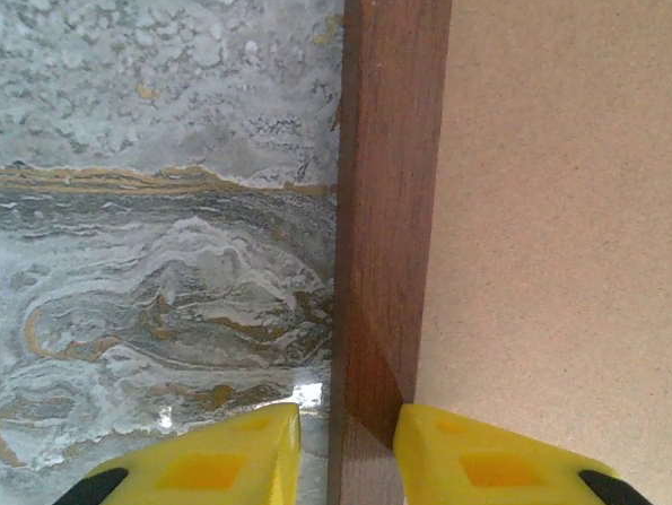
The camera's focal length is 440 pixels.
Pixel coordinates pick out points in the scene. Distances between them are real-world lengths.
The vector from the point at x=299, y=297 to the point at x=267, y=151 has a length of 31 millimetres.
Relative to the camera, the point at x=427, y=311 sits at a depth of 102 millimetres.
The range from the camera to the point at x=267, y=151 is 87 millimetres.
The point at x=550, y=347 lies at roughly 110 millimetres from the camera.
Of the point at x=319, y=455 and the point at x=14, y=106, the lower depth value goes to the point at x=14, y=106.
In the real scene, the point at x=427, y=311 and the point at x=215, y=312 are separated by 47 millimetres, point to point.
Measured from the camera, the point at x=215, y=312 is 94 millimetres away.
The scene depth at the point at x=299, y=297 is 96 millimetres.
